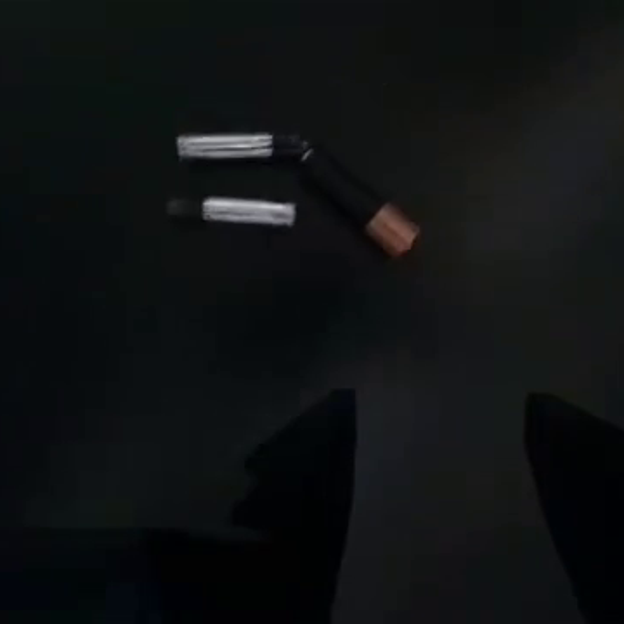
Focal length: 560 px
Centering the tool tip on the silver battery seen at (222, 208) calls for a sideways translation of 68 mm to the left.
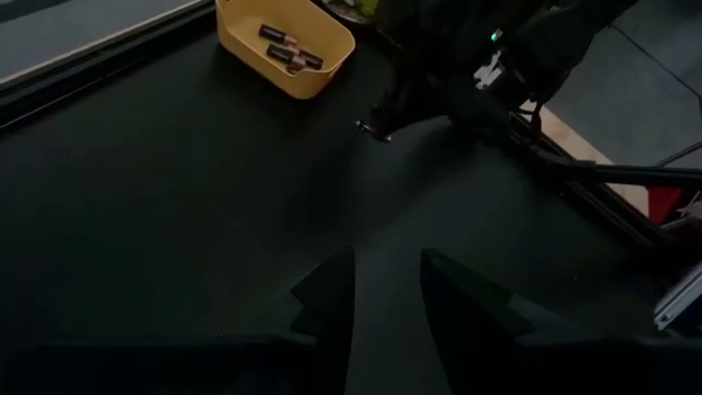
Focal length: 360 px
Centering the tool tip on the yellow tray seen at (296, 17) calls for a sideways translation of 83 mm to the left.
